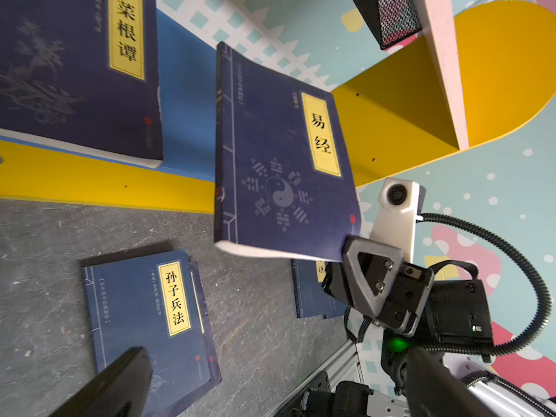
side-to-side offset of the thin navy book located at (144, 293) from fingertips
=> Maybe 17.2 centimetres left.
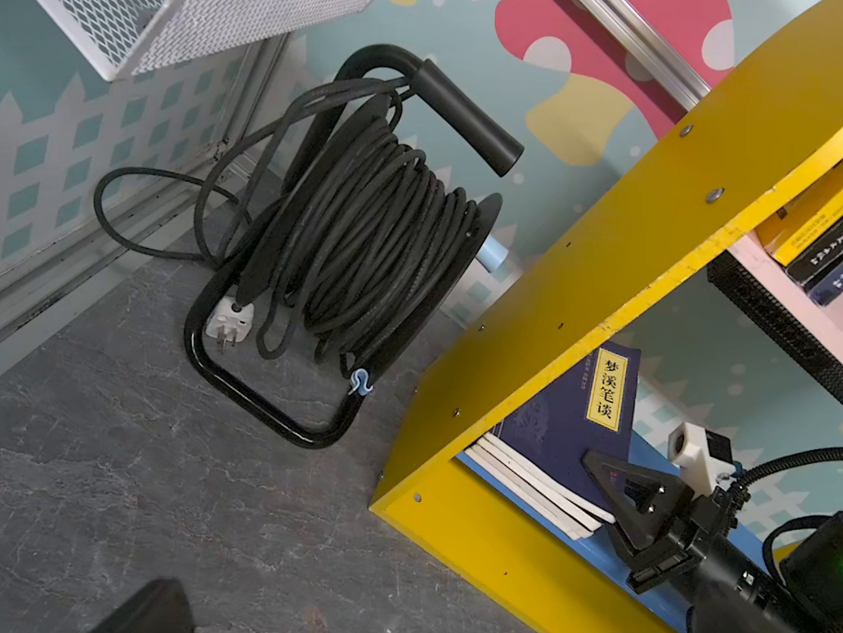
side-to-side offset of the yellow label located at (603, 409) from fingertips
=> Maybe 16.3 centimetres right.
